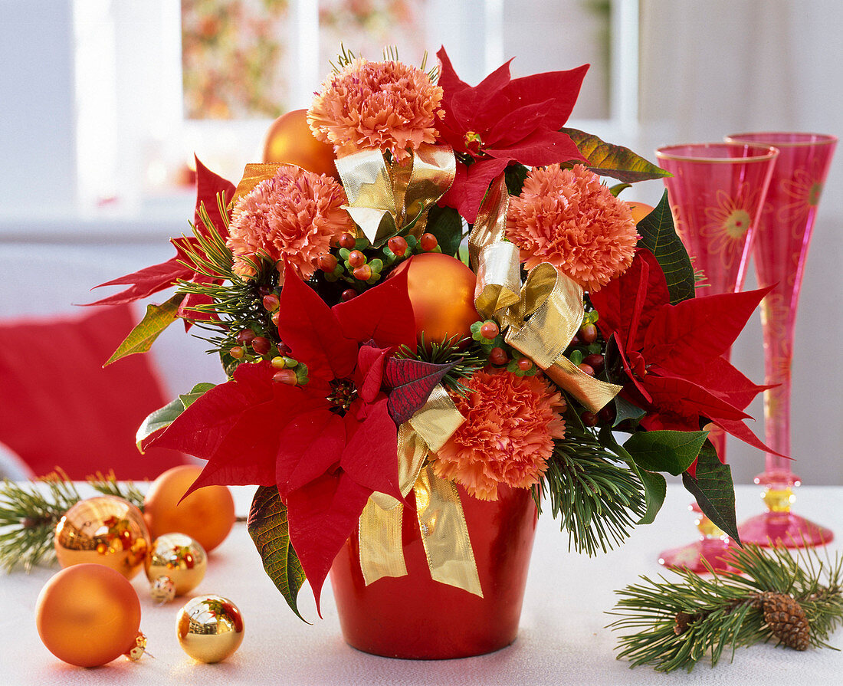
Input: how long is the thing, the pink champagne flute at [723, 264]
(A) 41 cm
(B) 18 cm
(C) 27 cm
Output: C
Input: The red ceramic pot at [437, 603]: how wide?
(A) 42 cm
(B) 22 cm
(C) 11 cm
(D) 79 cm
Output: C
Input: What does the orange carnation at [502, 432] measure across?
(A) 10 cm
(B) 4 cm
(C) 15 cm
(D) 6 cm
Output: D
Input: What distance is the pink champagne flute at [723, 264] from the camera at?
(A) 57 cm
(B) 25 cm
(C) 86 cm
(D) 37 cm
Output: C
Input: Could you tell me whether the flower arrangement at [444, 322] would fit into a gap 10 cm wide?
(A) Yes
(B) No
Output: B
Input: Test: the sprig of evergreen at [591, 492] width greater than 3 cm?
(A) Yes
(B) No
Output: A
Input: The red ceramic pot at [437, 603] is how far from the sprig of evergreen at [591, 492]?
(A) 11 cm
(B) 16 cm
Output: A
